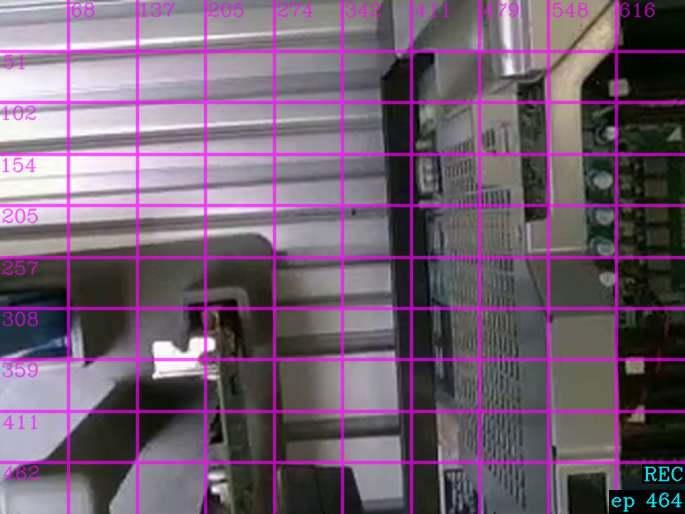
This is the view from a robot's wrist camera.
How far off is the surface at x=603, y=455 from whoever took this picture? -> 211 millimeters
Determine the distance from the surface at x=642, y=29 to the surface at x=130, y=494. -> 303 millimeters
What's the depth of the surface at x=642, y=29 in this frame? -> 360 millimeters
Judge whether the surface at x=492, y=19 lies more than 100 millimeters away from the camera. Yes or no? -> Yes
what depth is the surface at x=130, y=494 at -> 359 millimeters
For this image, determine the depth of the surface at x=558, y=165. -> 223 millimeters
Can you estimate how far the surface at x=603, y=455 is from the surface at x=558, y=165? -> 76 millimeters
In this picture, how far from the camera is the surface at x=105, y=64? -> 360 millimeters
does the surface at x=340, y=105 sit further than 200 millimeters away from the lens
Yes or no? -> Yes
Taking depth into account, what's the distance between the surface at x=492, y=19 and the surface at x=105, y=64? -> 206 millimeters
